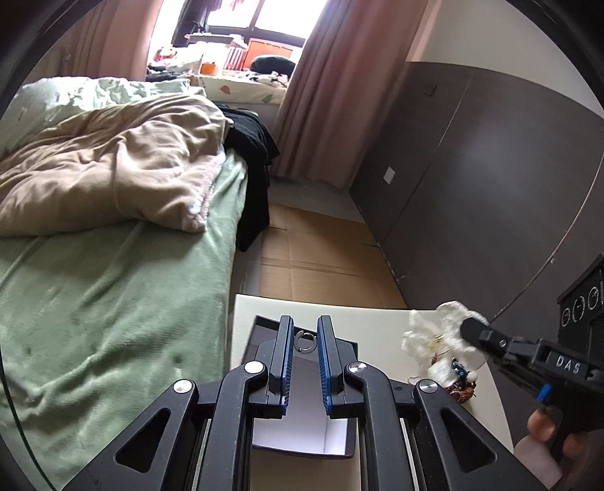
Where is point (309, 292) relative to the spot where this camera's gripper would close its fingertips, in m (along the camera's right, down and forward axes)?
(0.025, 0.084, 0.790)

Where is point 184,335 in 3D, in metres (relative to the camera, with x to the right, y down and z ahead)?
(-0.128, 0.078, 0.219)

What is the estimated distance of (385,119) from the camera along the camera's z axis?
4.240 ft

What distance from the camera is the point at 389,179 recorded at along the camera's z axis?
1255mm

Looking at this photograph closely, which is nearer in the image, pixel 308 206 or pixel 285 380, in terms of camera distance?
pixel 285 380

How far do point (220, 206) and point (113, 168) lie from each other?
221 millimetres

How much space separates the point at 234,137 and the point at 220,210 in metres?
0.343

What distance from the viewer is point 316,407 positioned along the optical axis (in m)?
0.205

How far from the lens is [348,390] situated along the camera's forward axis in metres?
0.074

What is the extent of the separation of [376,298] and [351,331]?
0.758 meters

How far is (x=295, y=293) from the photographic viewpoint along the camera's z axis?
897mm

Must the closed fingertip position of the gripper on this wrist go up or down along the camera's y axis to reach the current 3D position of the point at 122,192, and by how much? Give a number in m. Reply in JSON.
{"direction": "up", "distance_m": 0.135}

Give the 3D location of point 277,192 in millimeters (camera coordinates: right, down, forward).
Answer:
(-165, -450, 1432)

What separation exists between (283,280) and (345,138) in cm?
107.1

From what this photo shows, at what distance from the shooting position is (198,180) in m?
0.400

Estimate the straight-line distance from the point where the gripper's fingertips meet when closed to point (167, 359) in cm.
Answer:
16.4

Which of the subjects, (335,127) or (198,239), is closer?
(198,239)

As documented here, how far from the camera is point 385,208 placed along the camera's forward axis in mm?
1282

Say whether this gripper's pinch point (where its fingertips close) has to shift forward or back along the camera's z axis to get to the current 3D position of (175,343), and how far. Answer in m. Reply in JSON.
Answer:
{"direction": "forward", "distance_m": 0.078}

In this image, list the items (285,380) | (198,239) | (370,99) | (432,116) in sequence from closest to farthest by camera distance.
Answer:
(285,380), (198,239), (432,116), (370,99)

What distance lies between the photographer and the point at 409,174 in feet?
3.561

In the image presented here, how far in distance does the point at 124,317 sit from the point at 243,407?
232mm

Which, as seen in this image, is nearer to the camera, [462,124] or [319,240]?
[462,124]

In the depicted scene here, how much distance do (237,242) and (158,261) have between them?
727 millimetres

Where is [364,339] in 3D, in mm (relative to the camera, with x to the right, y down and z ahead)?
(81, 103, 292)

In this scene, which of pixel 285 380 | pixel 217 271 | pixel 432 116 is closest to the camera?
pixel 285 380

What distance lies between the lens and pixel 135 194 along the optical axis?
0.259 meters
